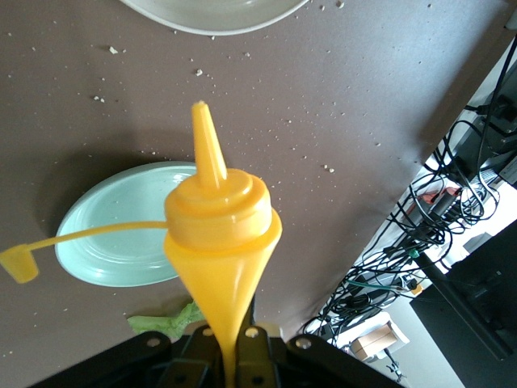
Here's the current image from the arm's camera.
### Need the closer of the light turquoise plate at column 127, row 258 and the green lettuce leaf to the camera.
the light turquoise plate

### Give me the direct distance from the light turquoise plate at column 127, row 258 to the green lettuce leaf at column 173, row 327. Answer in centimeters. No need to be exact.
24 cm

